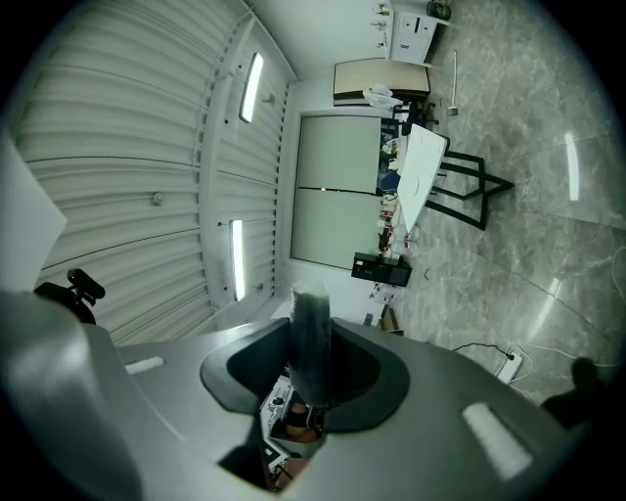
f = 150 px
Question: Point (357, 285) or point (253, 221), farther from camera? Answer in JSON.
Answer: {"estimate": "point (357, 285)"}

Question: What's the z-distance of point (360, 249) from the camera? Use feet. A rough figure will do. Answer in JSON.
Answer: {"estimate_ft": 11}

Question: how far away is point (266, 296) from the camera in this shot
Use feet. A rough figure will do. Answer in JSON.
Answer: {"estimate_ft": 12}

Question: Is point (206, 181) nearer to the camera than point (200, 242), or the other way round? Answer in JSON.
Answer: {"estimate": "point (206, 181)"}

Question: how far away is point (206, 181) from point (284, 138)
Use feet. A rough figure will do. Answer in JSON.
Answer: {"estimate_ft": 8}

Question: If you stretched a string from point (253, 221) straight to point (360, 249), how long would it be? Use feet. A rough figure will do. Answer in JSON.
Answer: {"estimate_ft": 8}

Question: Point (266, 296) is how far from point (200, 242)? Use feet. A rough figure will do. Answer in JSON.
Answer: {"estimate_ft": 8}

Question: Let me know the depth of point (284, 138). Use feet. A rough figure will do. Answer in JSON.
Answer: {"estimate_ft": 10}

